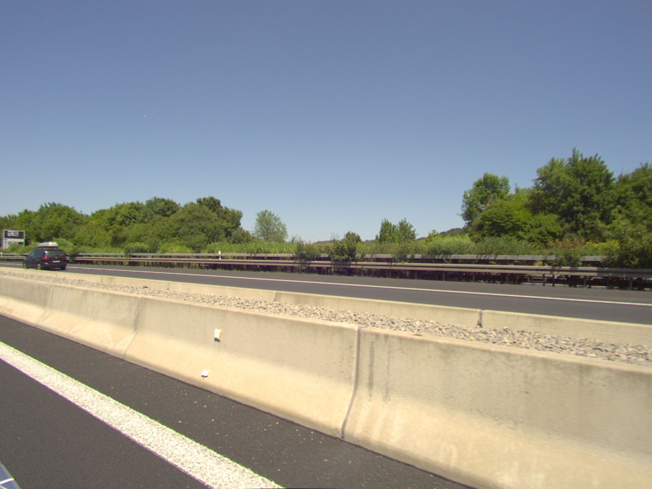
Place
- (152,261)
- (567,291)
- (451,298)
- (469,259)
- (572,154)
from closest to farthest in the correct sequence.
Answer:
(451,298) → (567,291) → (469,259) → (152,261) → (572,154)

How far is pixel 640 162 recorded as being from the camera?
124 feet

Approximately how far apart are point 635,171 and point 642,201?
2944 mm

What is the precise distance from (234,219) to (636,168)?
6077 centimetres

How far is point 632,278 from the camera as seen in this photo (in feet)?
53.6

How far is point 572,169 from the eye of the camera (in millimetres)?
40543

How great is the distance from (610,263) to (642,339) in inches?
514

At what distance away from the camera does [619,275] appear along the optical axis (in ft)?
49.3

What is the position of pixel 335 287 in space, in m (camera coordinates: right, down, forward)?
(0.32, 1.62, 15.84)

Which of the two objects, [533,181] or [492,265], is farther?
[533,181]

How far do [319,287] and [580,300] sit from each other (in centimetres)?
843

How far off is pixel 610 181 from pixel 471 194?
48.7 ft

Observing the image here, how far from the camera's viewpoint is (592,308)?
10.5m

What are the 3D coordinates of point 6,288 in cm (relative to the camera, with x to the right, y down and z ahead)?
(-747, 99, 897)

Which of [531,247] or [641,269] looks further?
[531,247]

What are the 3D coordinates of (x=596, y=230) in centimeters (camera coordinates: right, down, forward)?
(2290, -115, 3652)

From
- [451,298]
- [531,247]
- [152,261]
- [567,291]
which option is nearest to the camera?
[451,298]

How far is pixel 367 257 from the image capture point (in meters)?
21.3

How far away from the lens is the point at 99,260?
39.1 meters

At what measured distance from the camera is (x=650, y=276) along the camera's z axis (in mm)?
14539

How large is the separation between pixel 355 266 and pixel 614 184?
1168 inches

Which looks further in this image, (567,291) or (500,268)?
(500,268)

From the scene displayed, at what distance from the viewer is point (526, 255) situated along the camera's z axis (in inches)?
669
